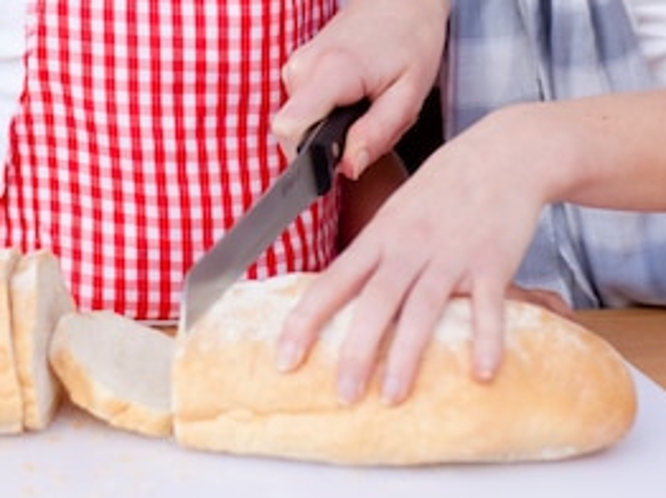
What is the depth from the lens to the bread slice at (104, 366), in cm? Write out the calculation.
Edge pixels: (113, 313), (113, 428)
Real size parallel to the image plane ≈ 4.8 cm
Apparent size = 428 - 313 = 115 px
Focal length ≈ 3710 px
Depth = focal length · real size / apparent size = 3710 · 4.8 / 115 = 154.9 cm
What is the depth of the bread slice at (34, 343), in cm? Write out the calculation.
Edge pixels: (37, 253), (46, 428)
Real size parallel to the image plane ≈ 7.3 cm
Apparent size = √((46 - 37)² + (428 - 253)²) = 175 px
Depth = focal length · real size / apparent size = 3710 · 7.3 / 175 = 154.8 cm
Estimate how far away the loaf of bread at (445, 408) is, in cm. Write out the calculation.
Edge pixels: (172, 362), (637, 402)
Real size parallel to the image plane ≈ 19.1 cm
Apparent size = √((637 - 172)² + (402 - 362)²) = 467 px
Depth = focal length · real size / apparent size = 3710 · 19.1 / 467 = 151.7 cm
